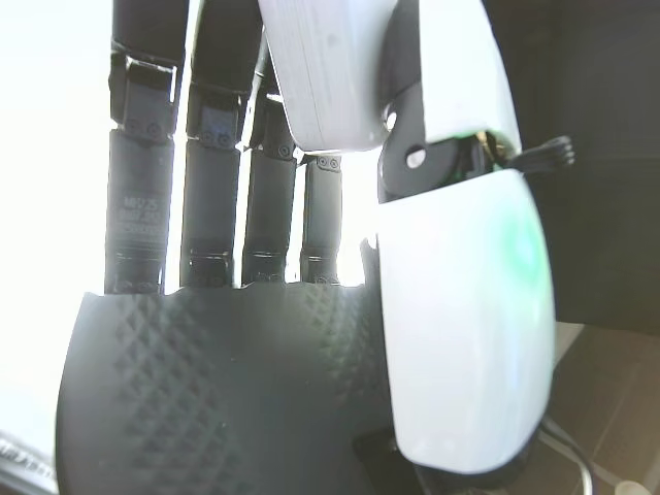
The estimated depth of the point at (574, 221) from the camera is 29 inches.
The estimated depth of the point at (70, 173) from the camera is 12 inches.
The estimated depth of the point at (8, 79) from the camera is 11 inches.
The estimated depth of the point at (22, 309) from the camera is 12 inches.
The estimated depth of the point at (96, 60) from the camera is 12 inches.
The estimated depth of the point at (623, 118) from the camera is 23 inches.
